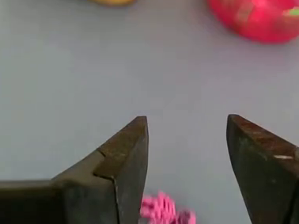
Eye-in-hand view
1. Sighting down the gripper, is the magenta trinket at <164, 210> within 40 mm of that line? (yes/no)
No.
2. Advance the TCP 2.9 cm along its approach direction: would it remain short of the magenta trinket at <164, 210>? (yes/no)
No.
